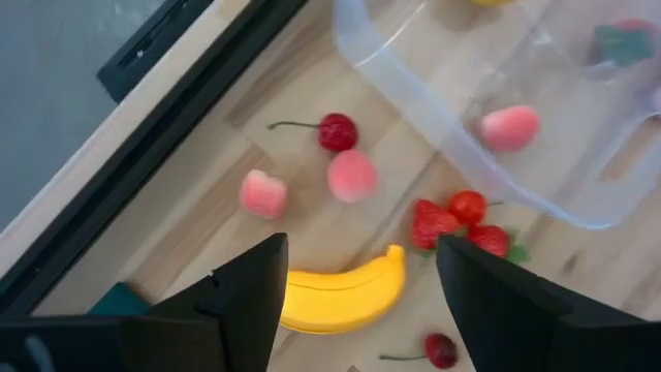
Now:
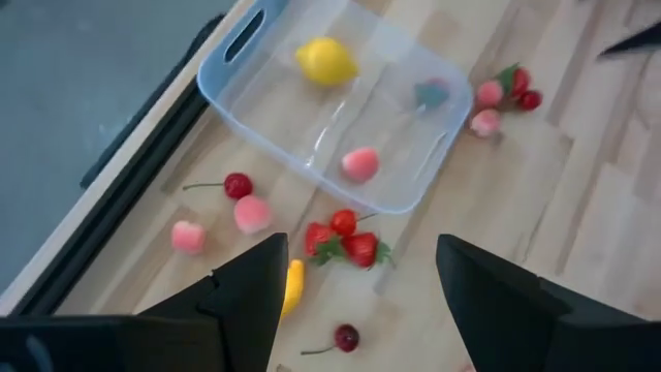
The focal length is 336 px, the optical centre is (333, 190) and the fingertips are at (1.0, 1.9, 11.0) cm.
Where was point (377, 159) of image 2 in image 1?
[536, 127]
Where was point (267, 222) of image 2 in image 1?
[372, 192]
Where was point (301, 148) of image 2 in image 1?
[433, 90]
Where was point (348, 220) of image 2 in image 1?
[475, 205]
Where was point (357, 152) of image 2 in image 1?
[512, 112]
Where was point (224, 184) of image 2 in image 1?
[320, 127]
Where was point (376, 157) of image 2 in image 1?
[536, 124]
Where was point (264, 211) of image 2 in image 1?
[371, 176]
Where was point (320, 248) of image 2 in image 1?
[435, 236]
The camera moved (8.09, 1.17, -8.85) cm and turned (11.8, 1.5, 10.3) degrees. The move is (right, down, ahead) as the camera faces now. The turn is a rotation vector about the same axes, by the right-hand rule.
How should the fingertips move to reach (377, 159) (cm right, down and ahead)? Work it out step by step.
Same point in image 1: (536, 127)
Lens distortion: small
Without the rotation = (536, 127) rotated by (-11.8, -1.5, -10.3) degrees = (511, 164)
Parallax in x = 511 - 377 = 134 px
Pixels from centre = 511 - 333 = 178 px
Depth = (focal length * move right - pixels from centre * move ahead) / parallax = (336 * 8.09 - 178 * (-8.85)) / 134 = (2718.24 - (-1575.3)) / 134 = 4293.54 / 134 = 32.0 cm
Right of the camera = (x - centre x) * depth / focal length = (377 - 333) * 32.0 / 336 = 4.2 cm
Down from the camera = (y - centre y) * depth / focal length = (159 - 190) * 32.0 / 336 = -3.0 cm
From the fingertips = (right, down, depth) - fingertips = (4.2, -3.0, 32.0) - (1.0, 1.9, 11.0) = (3.2, -4.9, 21.0) cm
If I closed now, would that point be between the fingertips? no
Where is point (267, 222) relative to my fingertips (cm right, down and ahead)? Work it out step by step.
Same point in image 1: (372, 192)
Lens distortion: small
Without the rotation = (372, 192) rotated by (-11.8, -1.5, -10.3) degrees = (370, 255)
Parallax in x = 370 - 267 = 103 px
Pixels from centre = 370 - 333 = 37 px
Depth = (focal length * move right - pixels from centre * move ahead) / parallax = (336 * 8.09 - 37 * (-8.85)) / 103 = (2718.24 - (-327.45)) / 103 = 3045.69 / 103 = 29.6 cm
Right of the camera = (x - centre x) * depth / focal length = (267 - 333) * 29.6 / 336 = -5.8 cm
Down from the camera = (y - centre y) * depth / focal length = (222 - 190) * 29.6 / 336 = 2.8 cm
From the fingertips = (right, down, depth) - fingertips = (-5.8, 2.8, 29.6) - (1.0, 1.9, 11.0) = (-6.8, 0.9, 18.6) cm
If I closed now, would that point be between the fingertips? no
